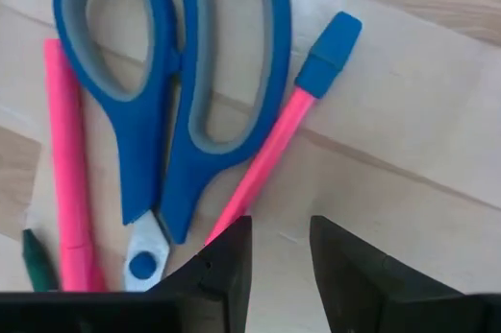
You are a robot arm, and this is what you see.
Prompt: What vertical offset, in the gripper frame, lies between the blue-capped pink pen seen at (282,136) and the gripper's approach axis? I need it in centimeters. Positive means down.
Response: -3.2

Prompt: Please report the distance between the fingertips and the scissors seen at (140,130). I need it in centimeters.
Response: 5.9

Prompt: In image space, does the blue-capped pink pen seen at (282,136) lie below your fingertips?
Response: no

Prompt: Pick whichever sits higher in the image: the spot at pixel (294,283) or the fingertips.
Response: the fingertips

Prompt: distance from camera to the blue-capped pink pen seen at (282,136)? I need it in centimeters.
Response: 10.2

